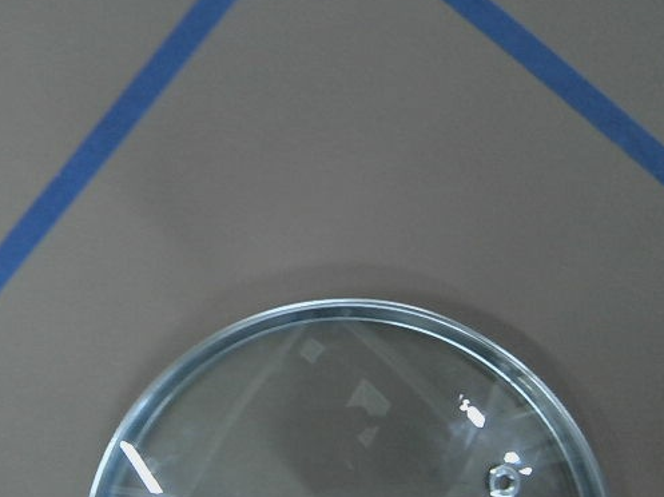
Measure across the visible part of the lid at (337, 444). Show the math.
Physical size ≈ 16.0 cm
Opposite edges: (110, 444), (585, 444)
Size in the image = 585 − 110 = 475 px
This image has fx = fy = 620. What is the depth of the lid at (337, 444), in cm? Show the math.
Depth = focal length × physical size ÷ size in the image = 620 × 16.0 ÷ 475 = 20.9 cm
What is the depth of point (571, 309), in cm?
20.7
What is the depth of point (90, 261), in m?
0.205
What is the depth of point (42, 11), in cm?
20.2
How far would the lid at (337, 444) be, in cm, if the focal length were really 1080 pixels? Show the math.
Depth = focal length × physical size ÷ size in the image = 1080 × 16.0 ÷ 475 = 36.4 cm
